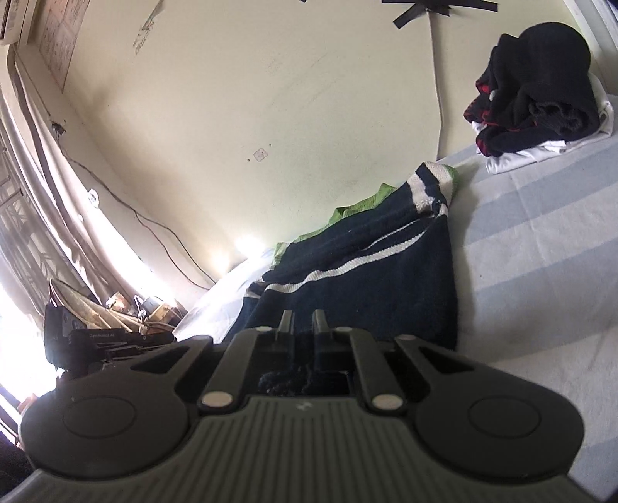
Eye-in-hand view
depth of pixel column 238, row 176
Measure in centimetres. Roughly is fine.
71 centimetres
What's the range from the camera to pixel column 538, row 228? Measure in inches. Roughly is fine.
7 inches
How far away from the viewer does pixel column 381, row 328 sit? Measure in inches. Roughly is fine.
8 inches
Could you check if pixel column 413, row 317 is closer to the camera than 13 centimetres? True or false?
false
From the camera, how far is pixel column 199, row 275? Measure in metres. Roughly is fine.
1.02 metres
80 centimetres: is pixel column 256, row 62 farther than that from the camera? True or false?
false
